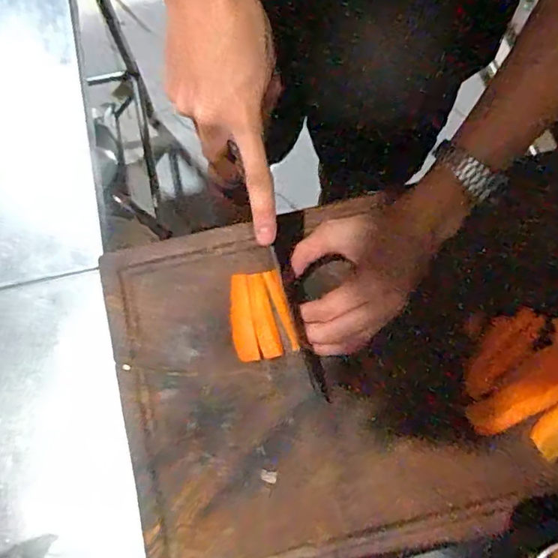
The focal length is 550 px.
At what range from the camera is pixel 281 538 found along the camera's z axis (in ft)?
1.45

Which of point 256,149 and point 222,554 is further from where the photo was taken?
point 222,554

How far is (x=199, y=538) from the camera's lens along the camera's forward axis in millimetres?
441

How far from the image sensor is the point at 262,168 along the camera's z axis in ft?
1.27

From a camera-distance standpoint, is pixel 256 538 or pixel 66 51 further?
pixel 66 51

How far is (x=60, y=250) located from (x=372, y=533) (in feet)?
1.30

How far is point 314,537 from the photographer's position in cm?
44.2

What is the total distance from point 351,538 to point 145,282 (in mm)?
278

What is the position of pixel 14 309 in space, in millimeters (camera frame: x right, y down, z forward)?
(-259, 30, 537)

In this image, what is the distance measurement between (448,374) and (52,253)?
0.40 metres

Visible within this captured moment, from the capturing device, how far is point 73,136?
0.59m

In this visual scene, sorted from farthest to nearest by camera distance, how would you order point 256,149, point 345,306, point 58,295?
1. point 58,295
2. point 345,306
3. point 256,149

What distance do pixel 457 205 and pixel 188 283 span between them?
0.24 m

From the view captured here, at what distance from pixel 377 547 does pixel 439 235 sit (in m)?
0.26

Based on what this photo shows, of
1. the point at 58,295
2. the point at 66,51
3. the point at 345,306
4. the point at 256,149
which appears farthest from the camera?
the point at 66,51

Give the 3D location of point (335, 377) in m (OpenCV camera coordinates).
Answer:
(0.048, 0.083, 0.462)

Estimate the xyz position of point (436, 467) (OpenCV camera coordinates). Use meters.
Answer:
(0.130, 0.156, 0.453)

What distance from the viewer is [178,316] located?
1.608 feet

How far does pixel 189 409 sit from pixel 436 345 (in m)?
0.21

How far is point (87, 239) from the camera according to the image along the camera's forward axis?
563 millimetres

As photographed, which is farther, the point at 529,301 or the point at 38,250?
the point at 38,250

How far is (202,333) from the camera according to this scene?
0.49 metres

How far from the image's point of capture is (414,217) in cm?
44.9
